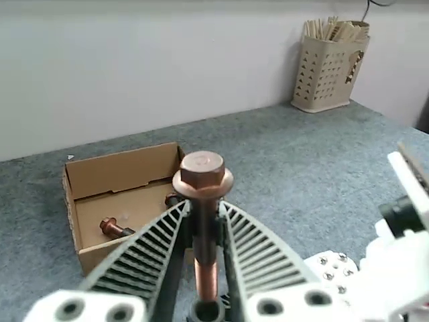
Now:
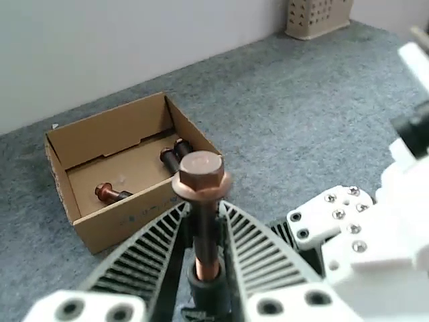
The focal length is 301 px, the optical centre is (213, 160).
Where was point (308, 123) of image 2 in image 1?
[304, 189]
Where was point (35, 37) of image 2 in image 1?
[70, 77]
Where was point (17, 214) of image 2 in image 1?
[21, 235]
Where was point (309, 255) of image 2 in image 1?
hidden
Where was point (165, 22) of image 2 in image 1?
[187, 81]
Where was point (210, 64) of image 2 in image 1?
[221, 122]
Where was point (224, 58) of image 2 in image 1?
[234, 117]
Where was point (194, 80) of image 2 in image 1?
[205, 133]
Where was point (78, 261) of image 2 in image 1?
hidden
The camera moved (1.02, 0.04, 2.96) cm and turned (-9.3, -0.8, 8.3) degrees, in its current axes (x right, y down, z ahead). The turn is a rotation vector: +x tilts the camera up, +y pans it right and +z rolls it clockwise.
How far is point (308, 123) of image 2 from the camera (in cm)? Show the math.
In image 1: (304, 189)
Lens distortion: small
Corrected for the turn = (304, 189) rotated by (9.3, 0.8, -8.3) degrees = (308, 126)
Shift in y = 126 - 123 = 3 px, too small to triangulate
Depth by eye ≈ 40.8 cm
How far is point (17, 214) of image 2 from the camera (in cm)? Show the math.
In image 1: (21, 235)
Lens distortion: small
Corrected for the turn = (21, 235) rotated by (9.3, 0.8, -8.3) degrees = (42, 210)
Shift in x = 42 - 17 = 25 px
Pixels from centre = 42 - 213 = -171 px
Depth = (focal length × move right - pixels from centre × move ahead) / shift = (301 × 1.02 - (-171) × 2.96) / 25 = (307.02 - (-506.16)) / 25 = 813.18 / 25 = 32.5 cm
